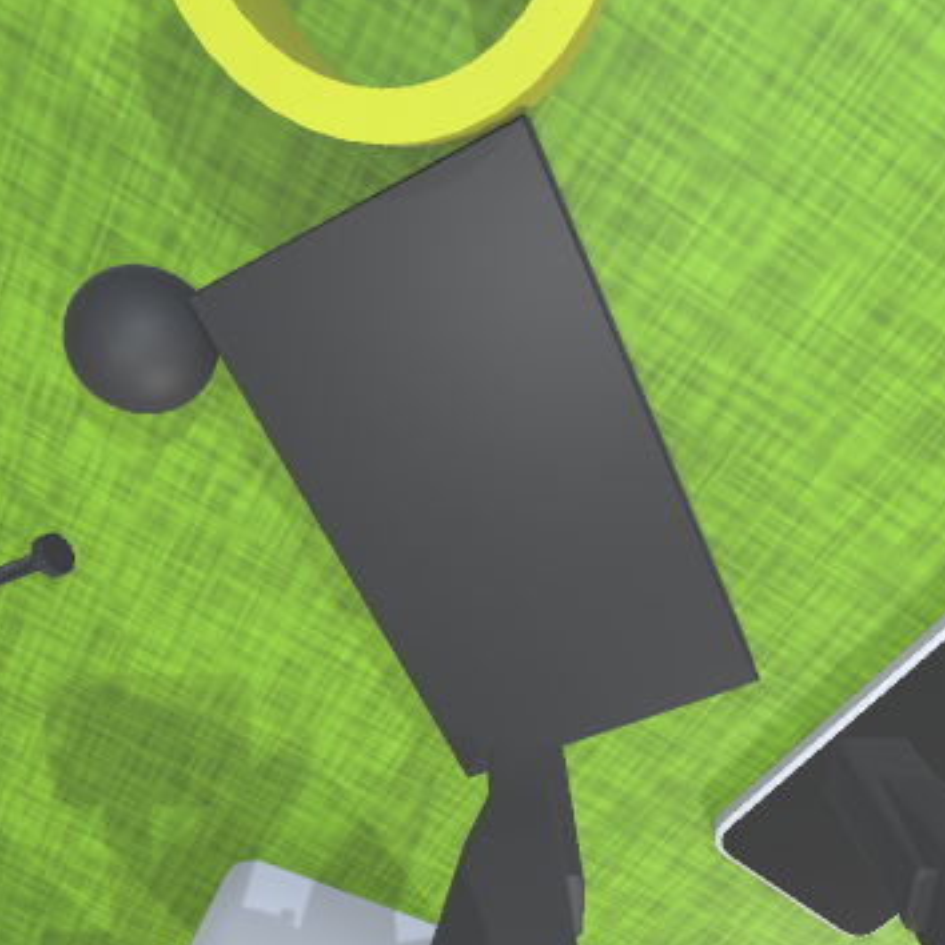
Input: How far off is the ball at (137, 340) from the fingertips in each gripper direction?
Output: 11.2 centimetres left, 3.0 centimetres up and 14.0 centimetres forward
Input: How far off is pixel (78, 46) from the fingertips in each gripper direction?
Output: 13.0 centimetres left, 9.9 centimetres up and 17.9 centimetres forward
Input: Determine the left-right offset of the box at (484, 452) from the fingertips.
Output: 2.5 centimetres left
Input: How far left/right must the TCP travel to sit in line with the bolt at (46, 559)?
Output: 16.4 centimetres left
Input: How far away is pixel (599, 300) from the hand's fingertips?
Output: 14.2 centimetres
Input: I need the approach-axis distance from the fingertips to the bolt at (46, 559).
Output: 17.2 centimetres
